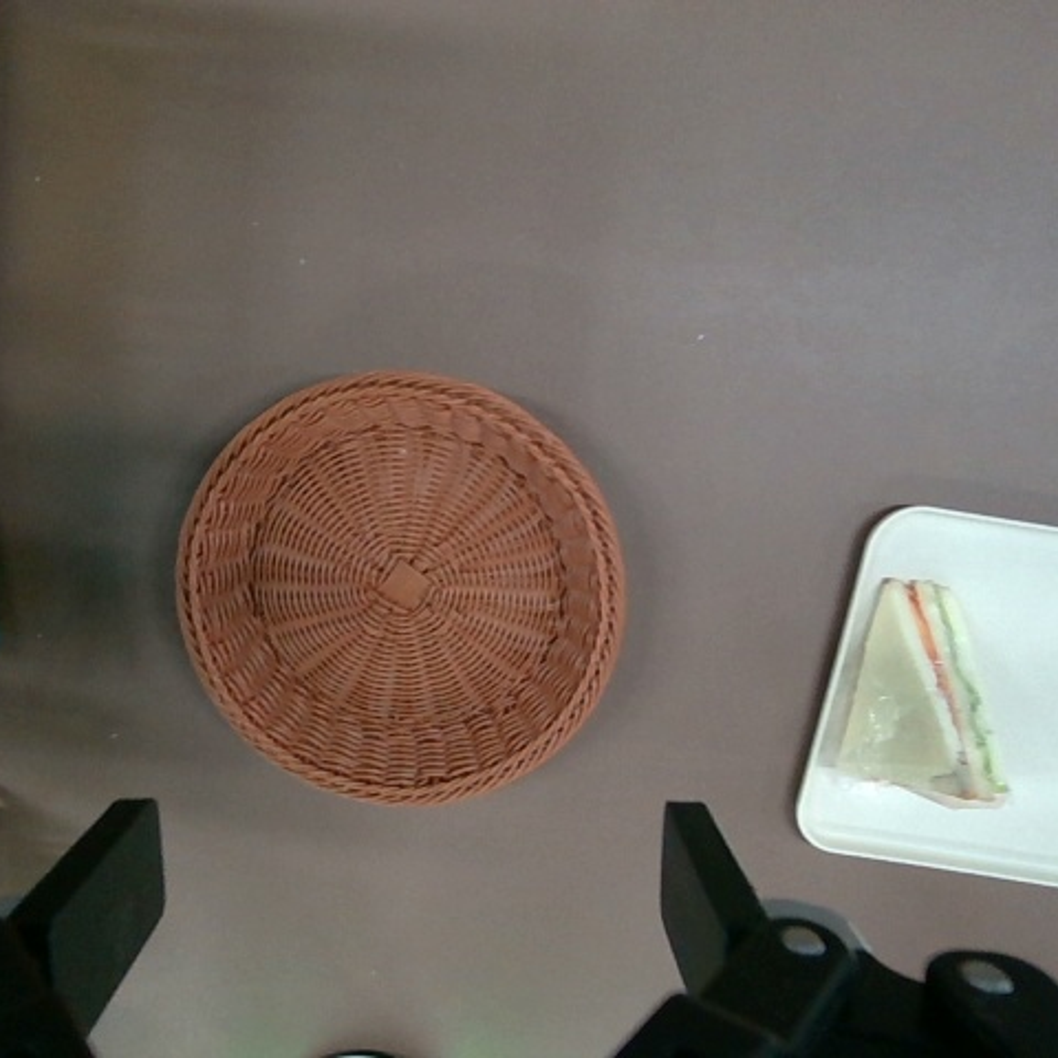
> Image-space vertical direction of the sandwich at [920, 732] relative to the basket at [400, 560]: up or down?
down
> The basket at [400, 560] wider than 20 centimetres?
yep
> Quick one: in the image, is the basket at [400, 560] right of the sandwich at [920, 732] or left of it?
left
